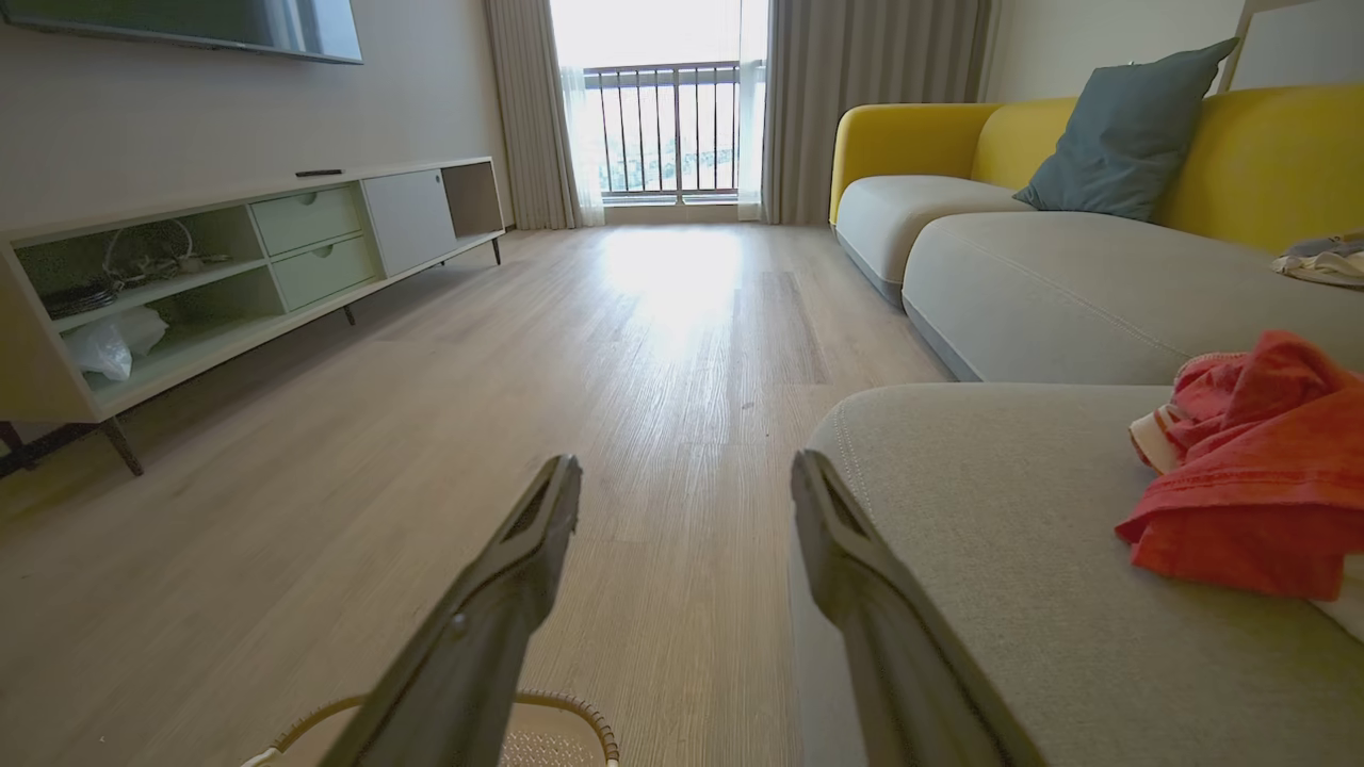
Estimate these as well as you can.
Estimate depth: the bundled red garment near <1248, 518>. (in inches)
9.3in
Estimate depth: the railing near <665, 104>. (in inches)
138.2in
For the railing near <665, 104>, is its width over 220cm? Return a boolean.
false
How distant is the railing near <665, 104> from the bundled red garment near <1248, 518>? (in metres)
3.824m
